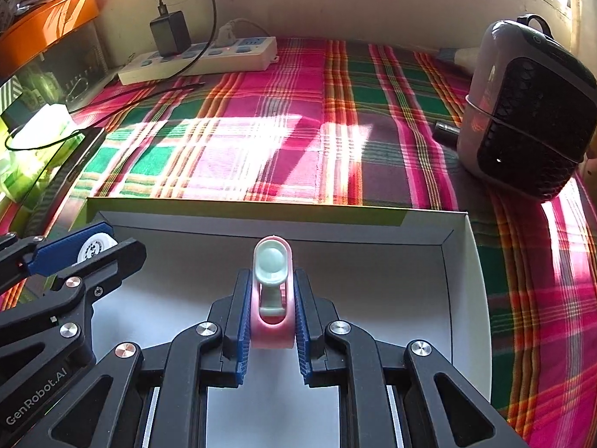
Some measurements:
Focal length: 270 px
Operator: Could you tell me the width of the pink clip?
Robot: 0.7in
